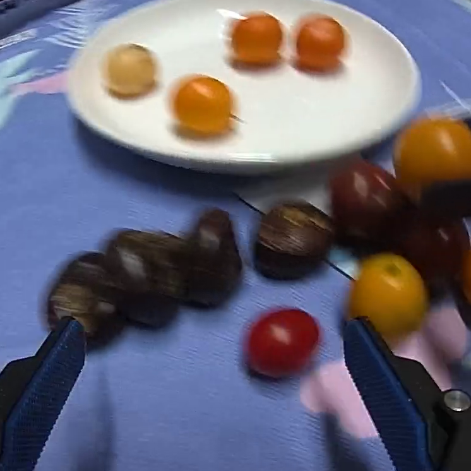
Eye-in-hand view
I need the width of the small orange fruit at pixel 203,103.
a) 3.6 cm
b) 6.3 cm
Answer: a
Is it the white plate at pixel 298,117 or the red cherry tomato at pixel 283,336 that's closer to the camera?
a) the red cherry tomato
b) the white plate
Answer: a
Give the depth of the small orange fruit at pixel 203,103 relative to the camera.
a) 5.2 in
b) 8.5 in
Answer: b
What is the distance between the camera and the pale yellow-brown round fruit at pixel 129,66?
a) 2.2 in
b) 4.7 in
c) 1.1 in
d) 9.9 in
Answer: d
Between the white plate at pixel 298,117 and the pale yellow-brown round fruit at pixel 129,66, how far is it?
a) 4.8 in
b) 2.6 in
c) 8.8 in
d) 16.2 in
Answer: a
